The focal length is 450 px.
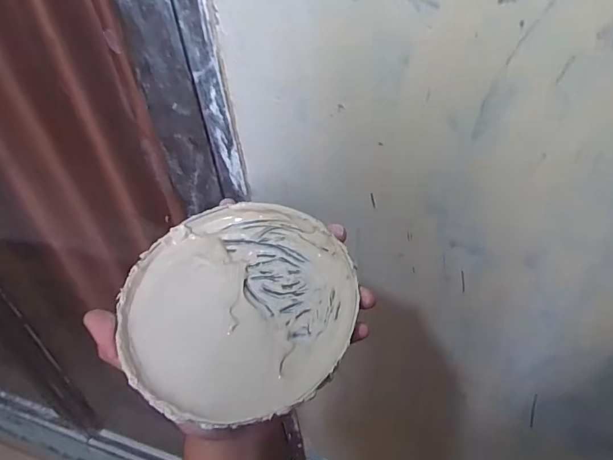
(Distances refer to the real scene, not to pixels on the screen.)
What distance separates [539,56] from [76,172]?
3.411ft

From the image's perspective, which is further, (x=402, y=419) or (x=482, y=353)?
(x=402, y=419)

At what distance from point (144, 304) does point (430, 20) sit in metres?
0.28

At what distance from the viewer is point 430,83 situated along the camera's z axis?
1.154 feet

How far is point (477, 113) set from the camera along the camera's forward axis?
0.35 m

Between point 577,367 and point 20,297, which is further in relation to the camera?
point 20,297

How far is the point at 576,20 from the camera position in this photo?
293 mm

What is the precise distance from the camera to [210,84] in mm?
427

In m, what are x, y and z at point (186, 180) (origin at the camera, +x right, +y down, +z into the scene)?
(-0.142, -0.059, 0.529)

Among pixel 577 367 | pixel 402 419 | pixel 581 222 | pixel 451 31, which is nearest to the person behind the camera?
pixel 451 31

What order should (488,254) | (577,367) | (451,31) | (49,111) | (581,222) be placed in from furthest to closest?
(49,111) → (577,367) → (488,254) → (581,222) → (451,31)

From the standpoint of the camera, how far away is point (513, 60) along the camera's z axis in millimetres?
321

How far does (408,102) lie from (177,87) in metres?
0.23

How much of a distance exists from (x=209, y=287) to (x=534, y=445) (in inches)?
19.87

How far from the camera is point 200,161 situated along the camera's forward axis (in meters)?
0.50

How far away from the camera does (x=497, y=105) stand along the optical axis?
1.126 feet

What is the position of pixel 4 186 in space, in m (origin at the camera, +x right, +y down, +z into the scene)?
(-0.630, -0.091, 0.933)

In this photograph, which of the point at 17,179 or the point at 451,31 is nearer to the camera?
the point at 451,31

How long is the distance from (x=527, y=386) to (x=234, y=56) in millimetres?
483

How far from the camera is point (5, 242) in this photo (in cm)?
95.3

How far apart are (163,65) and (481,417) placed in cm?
56.6

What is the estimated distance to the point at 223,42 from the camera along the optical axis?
0.39 metres

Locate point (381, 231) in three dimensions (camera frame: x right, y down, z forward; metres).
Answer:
(0.076, 0.001, 0.458)
